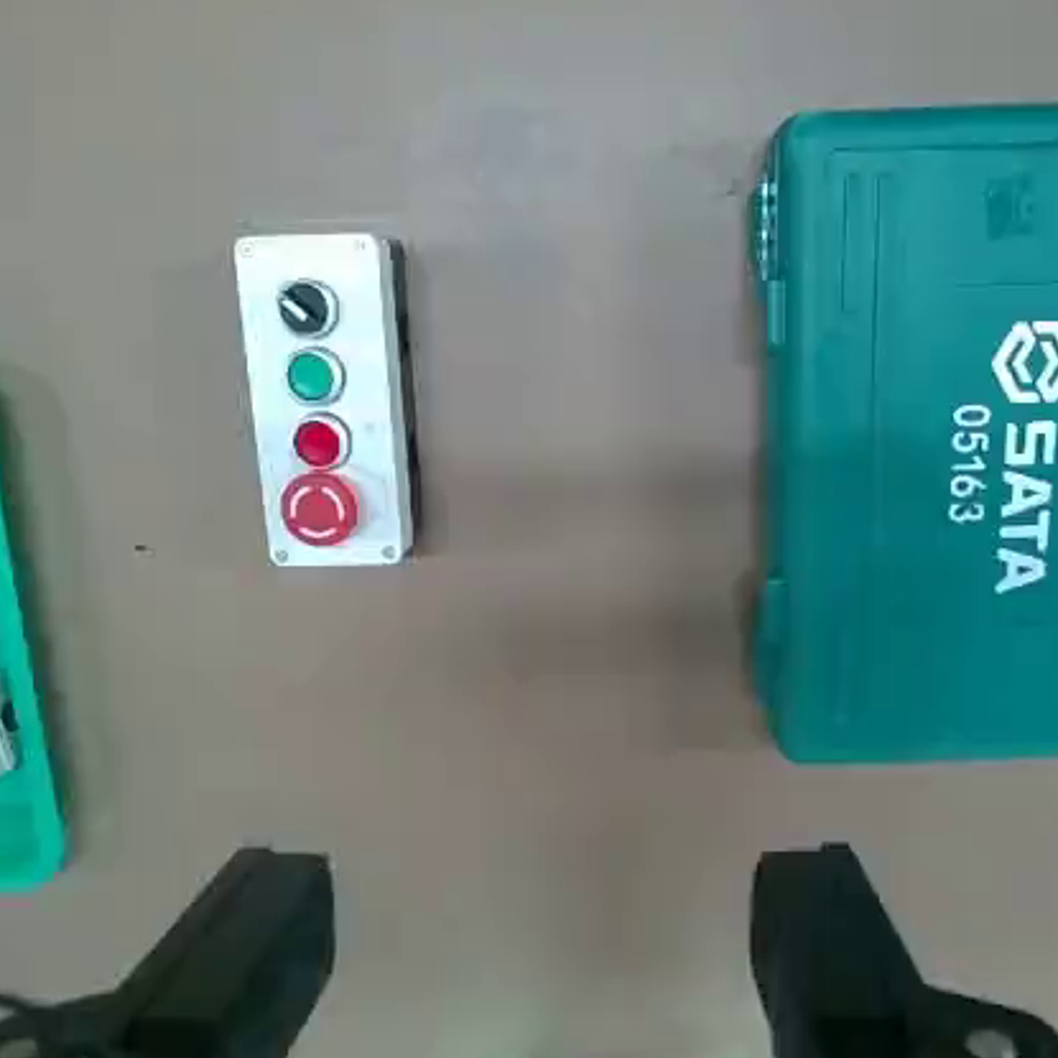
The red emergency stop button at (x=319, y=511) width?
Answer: About 40 millimetres
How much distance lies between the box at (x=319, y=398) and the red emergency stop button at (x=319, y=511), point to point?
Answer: About 57 millimetres
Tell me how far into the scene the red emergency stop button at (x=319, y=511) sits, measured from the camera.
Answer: About 505 millimetres
